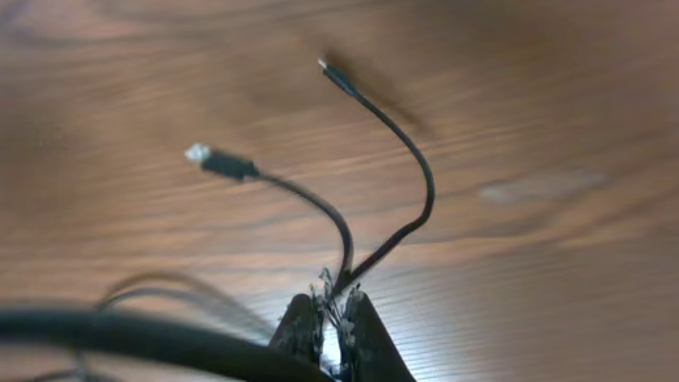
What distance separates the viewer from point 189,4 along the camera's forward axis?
0.32m

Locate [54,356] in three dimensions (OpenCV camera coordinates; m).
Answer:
(-0.226, 0.131, 0.329)

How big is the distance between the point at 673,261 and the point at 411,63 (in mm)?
220

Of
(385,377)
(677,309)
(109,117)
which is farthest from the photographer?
(109,117)

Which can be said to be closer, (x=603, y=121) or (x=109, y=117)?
(x=603, y=121)

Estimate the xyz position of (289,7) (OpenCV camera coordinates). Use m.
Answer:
(-0.037, -0.137, 0.312)

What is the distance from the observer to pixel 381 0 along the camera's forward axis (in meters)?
0.31

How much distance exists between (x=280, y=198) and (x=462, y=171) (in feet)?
0.43

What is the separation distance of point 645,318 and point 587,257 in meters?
0.05

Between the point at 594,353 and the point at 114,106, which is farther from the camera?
the point at 114,106

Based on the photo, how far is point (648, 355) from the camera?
292 mm

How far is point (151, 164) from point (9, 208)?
127 millimetres

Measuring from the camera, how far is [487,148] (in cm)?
30.1

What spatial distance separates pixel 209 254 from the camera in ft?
1.04

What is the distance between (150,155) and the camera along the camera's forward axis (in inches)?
12.68

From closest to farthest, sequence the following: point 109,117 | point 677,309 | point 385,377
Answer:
point 385,377 < point 677,309 < point 109,117

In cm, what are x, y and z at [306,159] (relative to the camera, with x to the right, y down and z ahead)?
(-2.4, -2.3, 31.2)

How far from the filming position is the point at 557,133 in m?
0.30

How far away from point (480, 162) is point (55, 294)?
340mm

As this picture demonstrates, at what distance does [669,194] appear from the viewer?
29.1 centimetres

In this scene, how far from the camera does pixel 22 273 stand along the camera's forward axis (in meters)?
0.33

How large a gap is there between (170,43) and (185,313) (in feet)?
0.68

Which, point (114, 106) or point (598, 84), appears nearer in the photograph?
point (598, 84)
